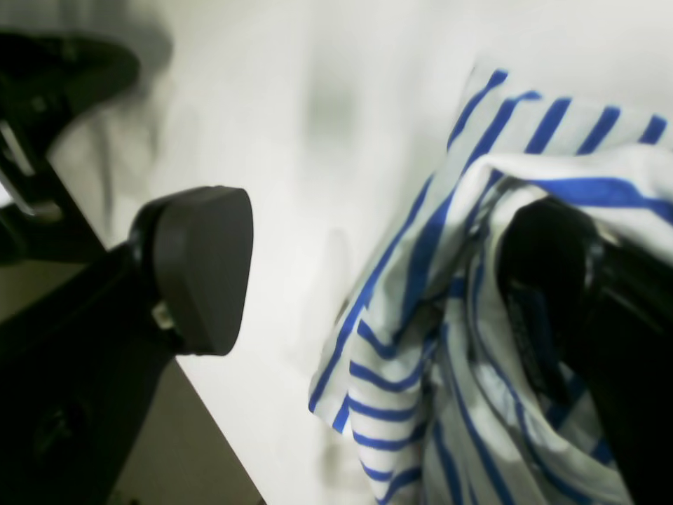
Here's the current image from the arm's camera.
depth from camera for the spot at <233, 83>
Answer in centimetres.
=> 28.2
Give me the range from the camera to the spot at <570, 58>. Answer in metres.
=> 0.171
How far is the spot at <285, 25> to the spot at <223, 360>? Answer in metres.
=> 0.235
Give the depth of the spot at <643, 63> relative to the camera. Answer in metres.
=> 0.155
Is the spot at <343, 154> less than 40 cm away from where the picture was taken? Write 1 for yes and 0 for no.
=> 1
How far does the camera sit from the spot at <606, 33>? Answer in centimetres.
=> 16.3
